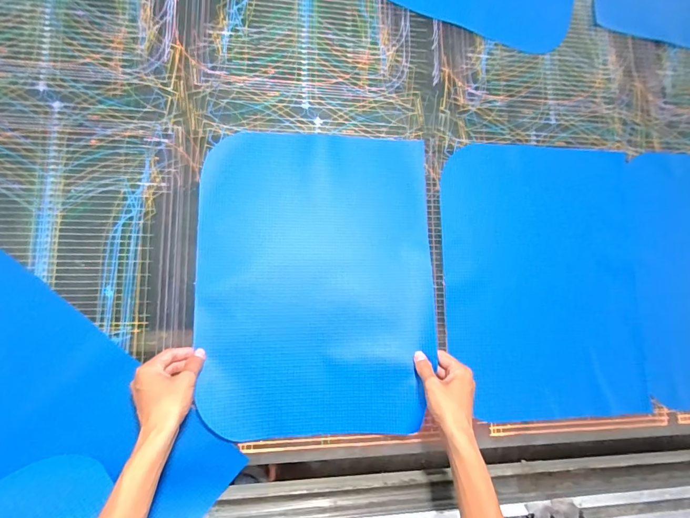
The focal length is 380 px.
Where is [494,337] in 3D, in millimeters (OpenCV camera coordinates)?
(275, 144, 691)

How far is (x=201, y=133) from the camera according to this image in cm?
60.3

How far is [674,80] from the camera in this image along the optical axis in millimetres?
761

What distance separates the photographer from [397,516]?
0.565 meters

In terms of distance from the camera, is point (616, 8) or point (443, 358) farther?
point (616, 8)

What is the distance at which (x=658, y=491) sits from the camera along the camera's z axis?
2.000 feet

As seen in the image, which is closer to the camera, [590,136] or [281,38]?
[281,38]

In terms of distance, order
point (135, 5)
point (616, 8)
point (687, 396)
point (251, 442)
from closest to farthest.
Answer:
point (251, 442), point (135, 5), point (687, 396), point (616, 8)

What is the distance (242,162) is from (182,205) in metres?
0.116

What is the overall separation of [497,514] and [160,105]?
2.385 feet

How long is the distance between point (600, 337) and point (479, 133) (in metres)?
0.416

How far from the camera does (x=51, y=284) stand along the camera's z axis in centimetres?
54.4

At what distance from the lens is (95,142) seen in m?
0.584

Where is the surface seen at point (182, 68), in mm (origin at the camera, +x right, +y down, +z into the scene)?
(-265, -311, 614)

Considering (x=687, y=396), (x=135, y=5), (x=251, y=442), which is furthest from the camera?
(x=687, y=396)

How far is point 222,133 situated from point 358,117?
0.755 ft

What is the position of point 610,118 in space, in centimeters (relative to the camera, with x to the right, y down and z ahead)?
(51.6, -27.3, 73.2)

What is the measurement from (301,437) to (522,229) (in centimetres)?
52.2

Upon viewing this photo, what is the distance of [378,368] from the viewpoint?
0.587 m

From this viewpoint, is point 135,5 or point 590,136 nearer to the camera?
point 135,5

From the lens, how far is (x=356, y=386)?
1.913ft

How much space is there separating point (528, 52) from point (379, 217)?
441 millimetres

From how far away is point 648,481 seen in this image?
61.4 centimetres
